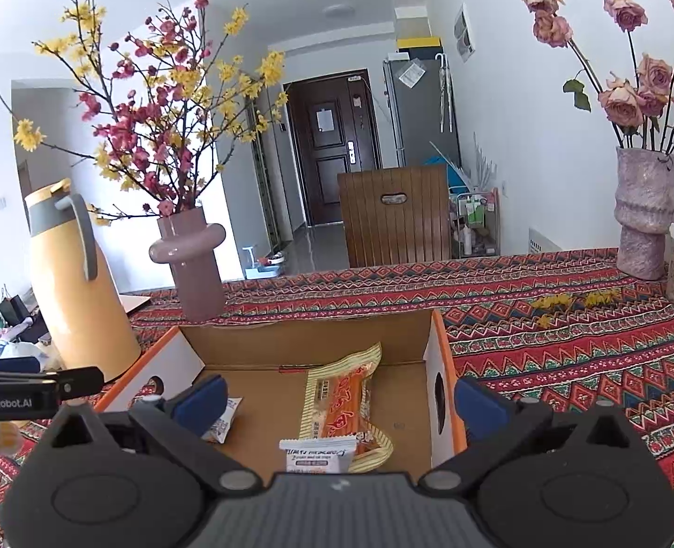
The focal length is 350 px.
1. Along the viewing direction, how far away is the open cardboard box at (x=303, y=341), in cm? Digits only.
40.1
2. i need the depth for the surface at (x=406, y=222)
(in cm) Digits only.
122.4
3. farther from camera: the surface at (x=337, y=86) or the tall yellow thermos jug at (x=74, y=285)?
surface at (x=337, y=86)
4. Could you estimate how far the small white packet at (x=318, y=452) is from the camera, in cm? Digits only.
23.0
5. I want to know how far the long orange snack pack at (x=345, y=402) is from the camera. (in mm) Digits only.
310
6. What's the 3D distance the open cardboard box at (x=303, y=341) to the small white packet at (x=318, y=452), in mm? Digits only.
180
